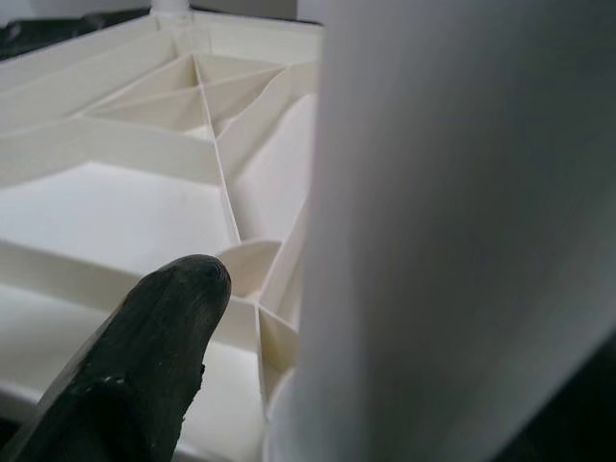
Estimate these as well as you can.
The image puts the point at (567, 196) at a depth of 7.7cm.
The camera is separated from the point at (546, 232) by 7.3cm.
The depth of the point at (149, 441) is 6.0cm.
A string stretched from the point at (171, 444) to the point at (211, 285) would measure 3.1cm.
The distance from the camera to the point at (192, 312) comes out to 7.6cm.
